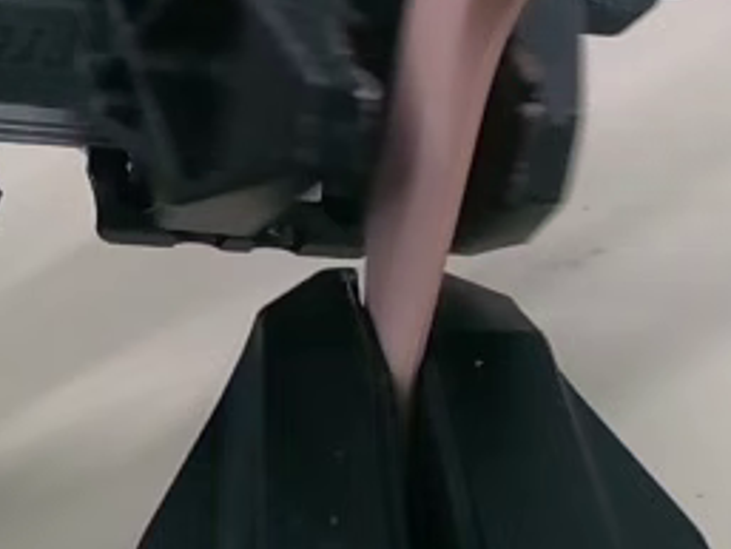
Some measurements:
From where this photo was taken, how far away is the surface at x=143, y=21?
About 0.101m from the camera.
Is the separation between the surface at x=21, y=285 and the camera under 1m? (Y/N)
Y
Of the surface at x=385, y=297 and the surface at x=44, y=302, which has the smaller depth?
Pretty sure it's the surface at x=385, y=297.
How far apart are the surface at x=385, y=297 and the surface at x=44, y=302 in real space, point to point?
Roughly 0.318m in a straight line.
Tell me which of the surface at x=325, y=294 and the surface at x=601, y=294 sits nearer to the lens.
The surface at x=325, y=294 is the nearer one.
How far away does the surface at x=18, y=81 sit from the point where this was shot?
Its depth is about 0.129m.
